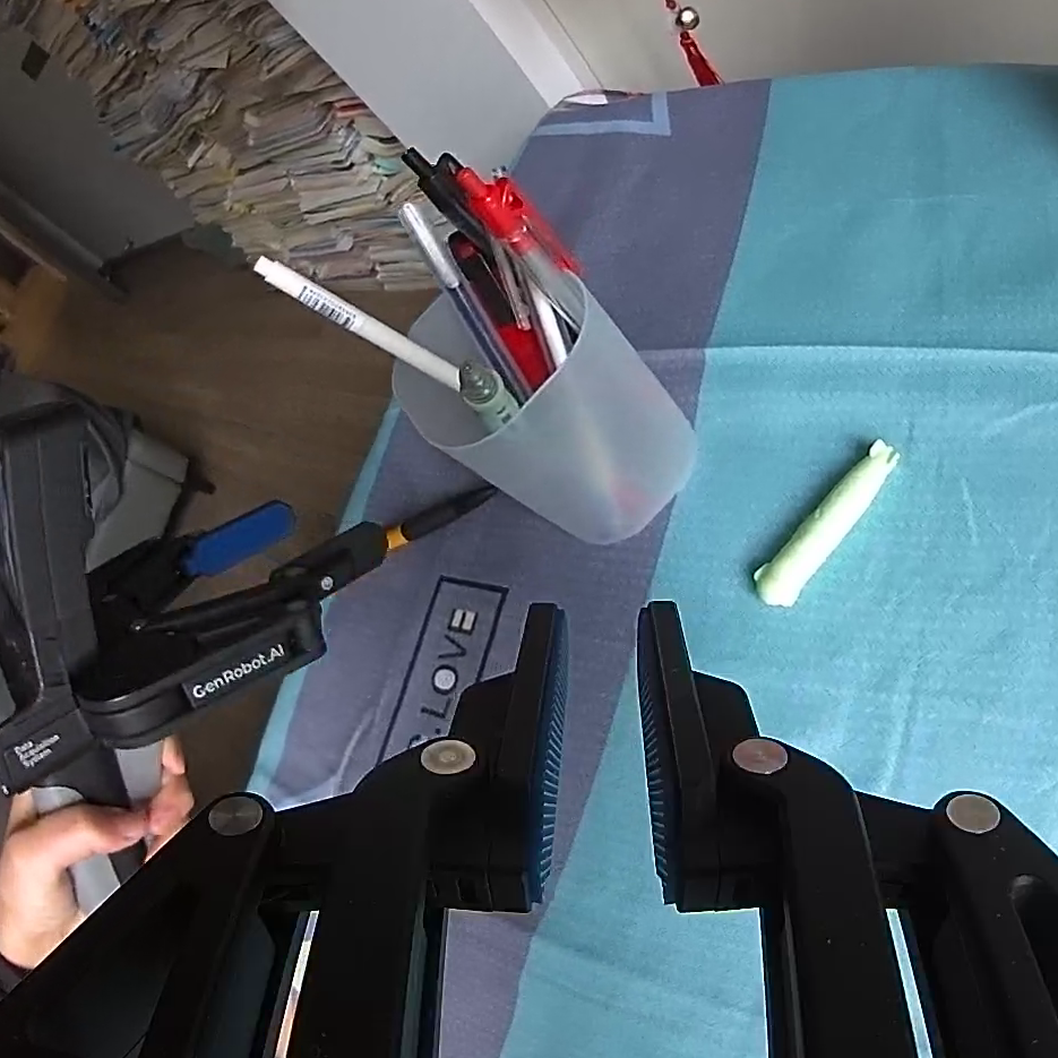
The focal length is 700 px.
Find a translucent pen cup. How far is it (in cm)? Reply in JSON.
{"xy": [599, 448], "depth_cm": 22.4}
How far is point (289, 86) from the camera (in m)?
0.844
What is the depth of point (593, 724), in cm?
24.3
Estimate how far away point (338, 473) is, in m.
1.219
